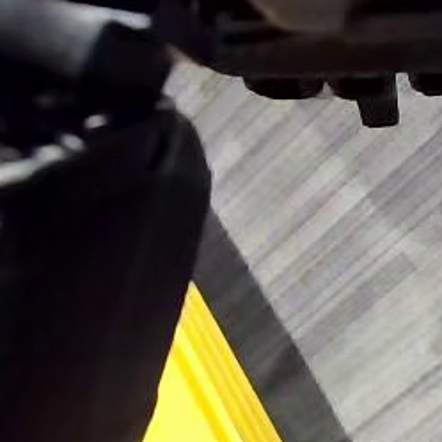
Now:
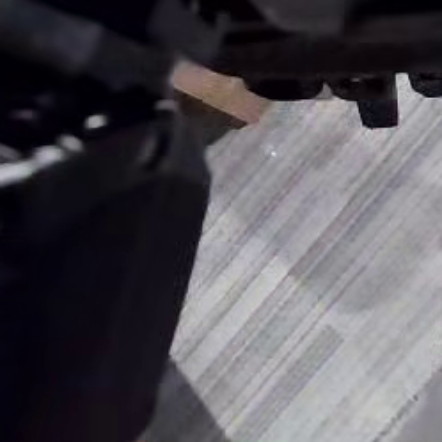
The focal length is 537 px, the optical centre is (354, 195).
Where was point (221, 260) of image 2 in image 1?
[299, 174]
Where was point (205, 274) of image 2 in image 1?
[281, 186]
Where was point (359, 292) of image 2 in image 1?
[438, 223]
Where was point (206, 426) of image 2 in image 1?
[275, 327]
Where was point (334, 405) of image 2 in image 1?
[399, 328]
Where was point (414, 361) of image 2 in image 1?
out of view
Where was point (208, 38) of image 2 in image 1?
on the gripper
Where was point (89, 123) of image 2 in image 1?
on the gripper
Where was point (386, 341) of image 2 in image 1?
out of view
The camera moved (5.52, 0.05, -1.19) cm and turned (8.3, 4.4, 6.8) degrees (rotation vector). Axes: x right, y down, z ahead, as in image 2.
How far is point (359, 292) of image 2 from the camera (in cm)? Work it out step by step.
Match in image 1: (438, 223)
Lens distortion: small
Corrected for the turn = (438, 223) rotated by (-8.3, -4.4, -6.8) degrees = (405, 294)
Shift in x = 405 - 359 = 46 px
Pixels from centre = 405 - 354 = 51 px
Depth = (focal length * move right - pixels from centre * move ahead) / shift = (537 * 5.52 - 51 * (-1.19)) / 46 = (2964.24 - (-60.69)) / 46 = 3024.93 / 46 = 65.8 cm
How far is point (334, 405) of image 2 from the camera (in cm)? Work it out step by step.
Match in image 1: (399, 328)
Lens distortion: small
Corrected for the turn = (399, 328) rotated by (-8.3, -4.4, -6.8) degrees = (380, 409)
Shift in x = 380 - 334 = 46 px
Pixels from centre = 380 - 354 = 26 px
Depth = (focal length * move right - pixels from centre * move ahead) / shift = (537 * 5.52 - 26 * (-1.19)) / 46 = (2964.24 - (-30.94)) / 46 = 2995.18 / 46 = 65.1 cm
